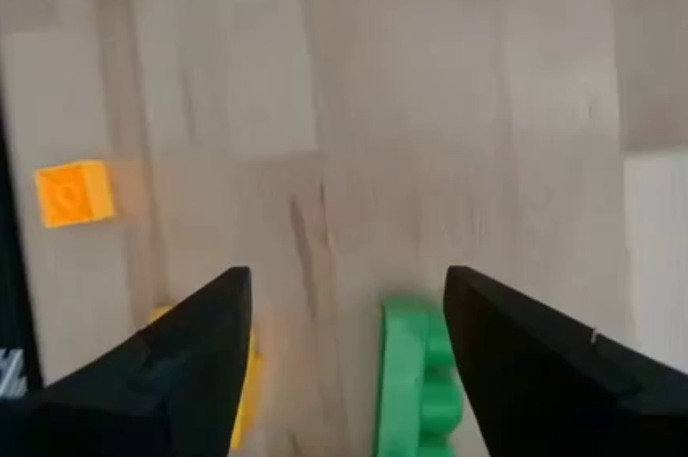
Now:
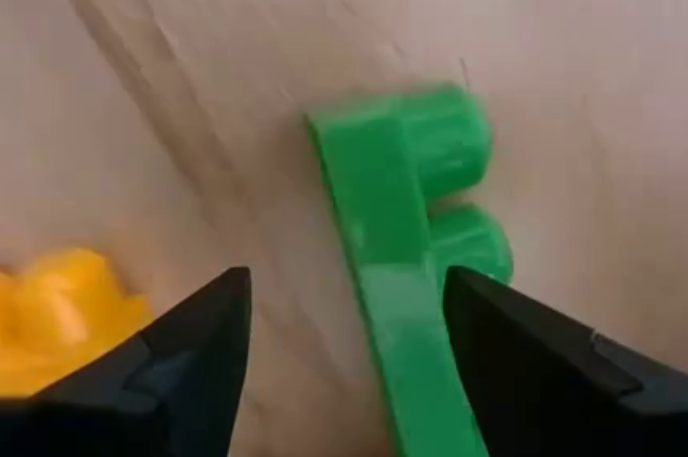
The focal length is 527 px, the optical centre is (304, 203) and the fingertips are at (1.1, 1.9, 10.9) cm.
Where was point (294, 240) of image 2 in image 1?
[353, 363]
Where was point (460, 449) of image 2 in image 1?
out of view
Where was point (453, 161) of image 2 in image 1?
[446, 355]
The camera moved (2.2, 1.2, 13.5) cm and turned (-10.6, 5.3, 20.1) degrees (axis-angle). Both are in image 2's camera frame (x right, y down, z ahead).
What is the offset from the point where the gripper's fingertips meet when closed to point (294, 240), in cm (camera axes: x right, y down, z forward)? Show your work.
Match in image 1: (353, 363)
Lens distortion: small
With the camera's turn undone = (353, 363) rotated by (10.6, -5.3, -20.1) degrees = (337, 245)
Shift in x = 337 - 294 = 43 px
Pixels from centre = 337 - 304 = 33 px
Depth = (focal length * move right - pixels from centre * move ahead) / shift = (527 * 2.2 - 33 * 13.5) / 43 = (1159.4 - 445.5) / 43 = 713.9 / 43 = 16.6 cm
Right of the camera = (x - centre x) * depth / focal length = (294 - 304) * 16.6 / 527 = -0.3 cm
Down from the camera = (y - centre y) * depth / focal length = (240 - 203) * 16.6 / 527 = 1.2 cm
Offset = (right, down, depth) - fingertips = (-0.3, 1.2, 16.6) - (1.1, 1.9, 10.9) = (-1.4, -0.7, 5.7) cm
If I closed now, would that point be between the fingertips? no
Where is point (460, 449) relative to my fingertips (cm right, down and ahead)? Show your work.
Match in image 1: out of view, so can't triangulate
Depth by eye ≈ 13.4 cm
Right of the camera = (x - centre x) * depth / focal length = (460 - 304) * 13.4 / 527 = 4.0 cm
Down from the camera = (y - centre y) * depth / focal length = (449 - 203) * 13.4 / 527 = 6.3 cm
Offset = (right, down, depth) - fingertips = (4.0, 6.3, 13.4) - (1.1, 1.9, 10.9) = (2.9, 4.4, 2.5) cm
If I closed now, would that point be between the fingertips? no
